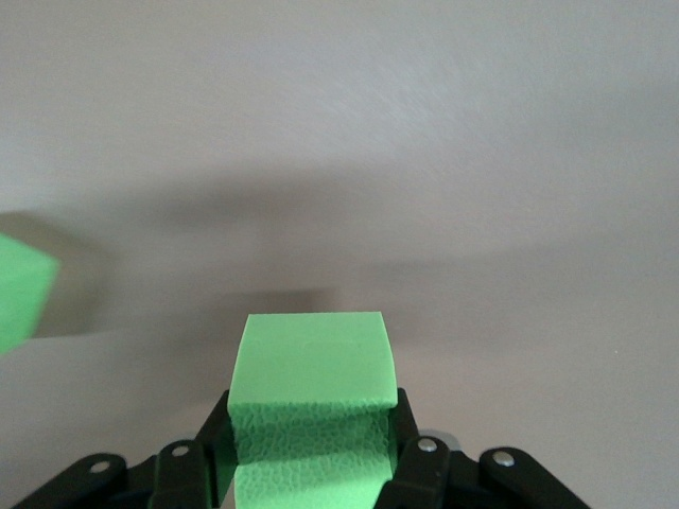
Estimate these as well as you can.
Tell me: the surface at column 144, row 211 or the surface at column 332, row 351, which is nearer the camera?
the surface at column 332, row 351

Please report the distance between the lens and the surface at column 28, row 257. (Unit: centimetres)
24.0 cm

I want to know how far the surface at column 462, row 67 is from the camera. (Unit: centimetres)
23.6 cm

From this vantage point, how far off is the surface at column 272, row 230 (centimetres)?
25.5 cm

Please give distance of the surface at column 462, row 67 from the surface at column 90, row 279. (Unit: centimetres)
26.1 cm

Distance of the surface at column 321, row 183 relative to the surface at column 272, row 230 (centimetres)?
4.2 cm

